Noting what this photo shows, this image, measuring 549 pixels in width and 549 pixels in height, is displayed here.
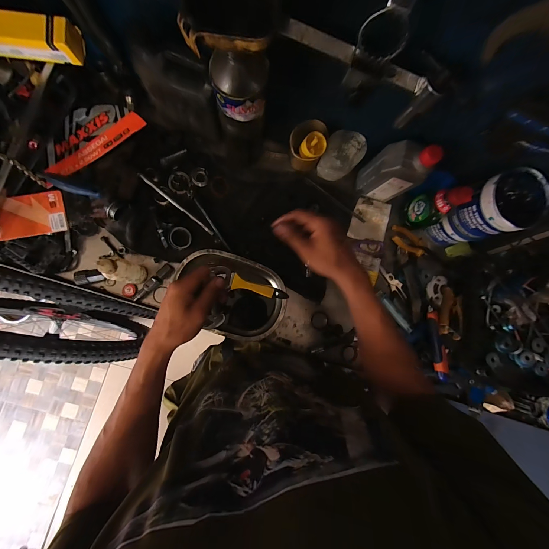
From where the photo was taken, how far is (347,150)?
52.1 centimetres

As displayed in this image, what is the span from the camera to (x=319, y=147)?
18.77 inches

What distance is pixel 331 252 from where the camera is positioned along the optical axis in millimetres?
356

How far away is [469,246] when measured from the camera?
1.883ft

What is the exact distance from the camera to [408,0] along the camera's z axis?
0.245 metres

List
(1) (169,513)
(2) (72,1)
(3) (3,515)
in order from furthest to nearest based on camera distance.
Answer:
(3) (3,515), (2) (72,1), (1) (169,513)

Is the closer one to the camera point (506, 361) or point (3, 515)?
point (506, 361)

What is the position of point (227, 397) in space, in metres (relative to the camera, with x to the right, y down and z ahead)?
(-0.063, 0.164, 0.342)

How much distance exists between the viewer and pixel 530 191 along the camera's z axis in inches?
17.18

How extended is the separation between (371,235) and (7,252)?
717 mm

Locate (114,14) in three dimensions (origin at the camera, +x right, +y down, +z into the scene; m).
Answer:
(-0.234, -0.380, 0.374)

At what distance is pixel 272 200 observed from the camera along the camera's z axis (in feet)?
1.781

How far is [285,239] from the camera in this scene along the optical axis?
1.286ft

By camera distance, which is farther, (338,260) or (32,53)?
(32,53)

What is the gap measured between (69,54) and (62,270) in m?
0.363

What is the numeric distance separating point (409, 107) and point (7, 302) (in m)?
1.532

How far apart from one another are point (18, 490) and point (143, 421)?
157.0 centimetres

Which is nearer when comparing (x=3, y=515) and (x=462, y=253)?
(x=462, y=253)

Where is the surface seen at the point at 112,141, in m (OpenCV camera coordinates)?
(-0.296, -0.243, 0.468)

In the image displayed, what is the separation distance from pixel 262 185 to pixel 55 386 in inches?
58.27

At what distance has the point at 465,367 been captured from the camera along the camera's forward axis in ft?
1.791

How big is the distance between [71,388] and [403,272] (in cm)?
154.9

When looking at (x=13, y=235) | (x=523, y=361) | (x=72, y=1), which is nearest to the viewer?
(x=72, y=1)
